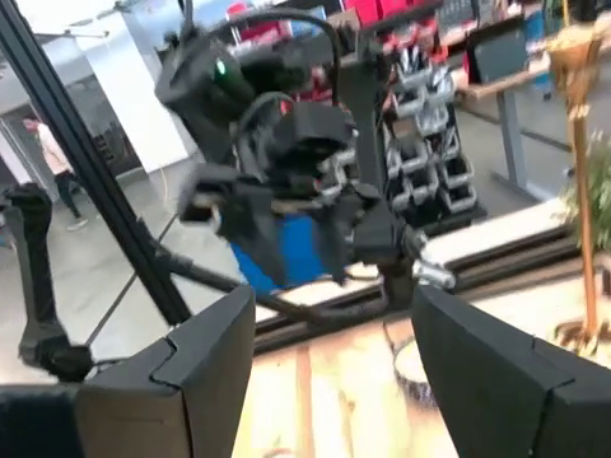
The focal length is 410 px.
Operator: what depth is the spot at pixel (162, 224) at
Use centimeters. Answer in a sentence.
Robot: The depth at the spot at pixel (162, 224) is 426 cm.
Operator: what depth is the spot at pixel (88, 244) at
Use centimeters. Answer in a sentence.
Robot: The depth at the spot at pixel (88, 244) is 465 cm.
Operator: what depth is the spot at pixel (232, 84) at
Use centimeters. Answer in a sentence.
Robot: The depth at the spot at pixel (232, 84) is 34 cm.
